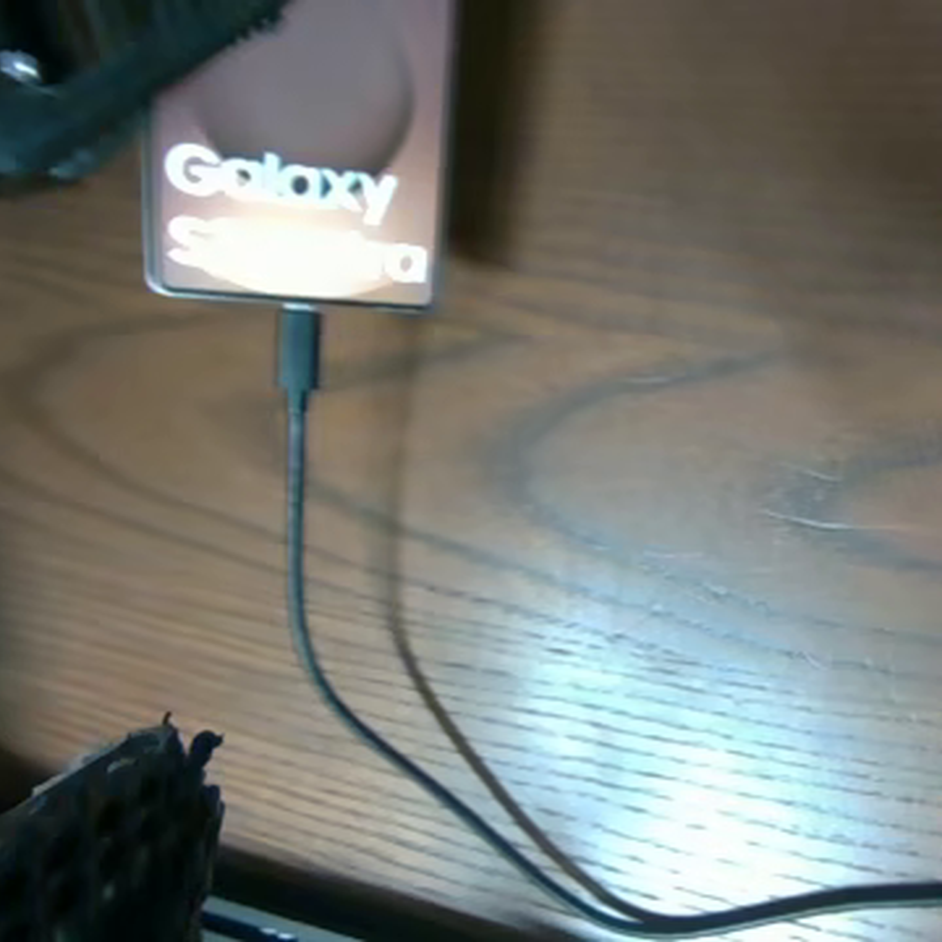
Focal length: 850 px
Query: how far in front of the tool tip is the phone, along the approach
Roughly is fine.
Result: approx. 17 cm
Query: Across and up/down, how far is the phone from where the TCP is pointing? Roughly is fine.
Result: left by 8 cm, then up by 6 cm
